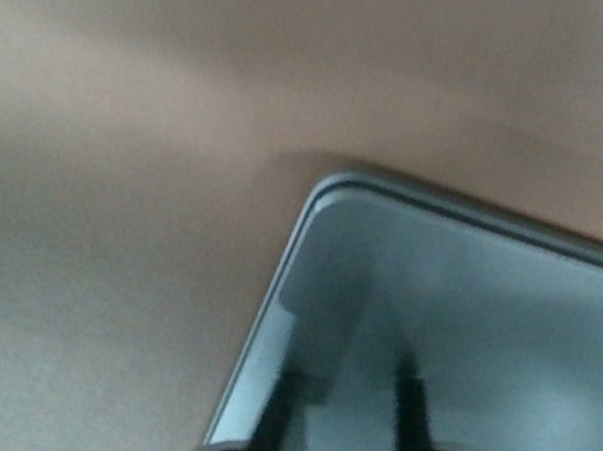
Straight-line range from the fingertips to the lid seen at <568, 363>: 59 mm.
